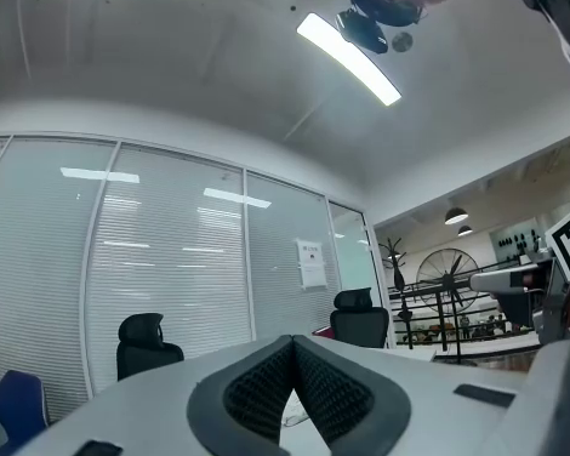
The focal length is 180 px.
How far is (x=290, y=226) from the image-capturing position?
178.1cm

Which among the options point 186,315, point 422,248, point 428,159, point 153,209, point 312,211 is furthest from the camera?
point 422,248

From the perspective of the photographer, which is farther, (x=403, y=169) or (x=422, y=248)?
(x=422, y=248)

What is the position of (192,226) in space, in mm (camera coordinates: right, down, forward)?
(-663, -21, 1244)

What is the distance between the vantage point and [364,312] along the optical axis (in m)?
1.18

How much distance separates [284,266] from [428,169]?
8.278ft

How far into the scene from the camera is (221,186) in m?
1.50

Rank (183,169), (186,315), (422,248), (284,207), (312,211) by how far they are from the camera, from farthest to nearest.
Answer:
(422,248) → (312,211) → (284,207) → (183,169) → (186,315)

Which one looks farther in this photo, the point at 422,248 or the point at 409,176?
the point at 422,248

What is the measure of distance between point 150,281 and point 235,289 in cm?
56.5

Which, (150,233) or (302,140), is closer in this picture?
(150,233)

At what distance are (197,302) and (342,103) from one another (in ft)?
9.32

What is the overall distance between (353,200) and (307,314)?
6.330ft

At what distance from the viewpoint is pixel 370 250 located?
262.8 centimetres

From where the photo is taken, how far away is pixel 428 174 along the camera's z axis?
2.22 m

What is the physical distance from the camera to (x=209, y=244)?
126.5 centimetres

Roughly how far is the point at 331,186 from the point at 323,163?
0.39 metres

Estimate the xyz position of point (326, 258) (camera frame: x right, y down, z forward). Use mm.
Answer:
(450, 331, 1918)

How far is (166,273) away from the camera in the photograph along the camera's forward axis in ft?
3.38

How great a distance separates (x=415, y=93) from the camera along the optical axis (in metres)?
1.99

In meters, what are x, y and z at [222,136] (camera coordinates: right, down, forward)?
(-0.617, -0.914, 1.702)

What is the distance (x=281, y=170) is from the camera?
6.617 ft

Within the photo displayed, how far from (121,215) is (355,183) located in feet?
10.17
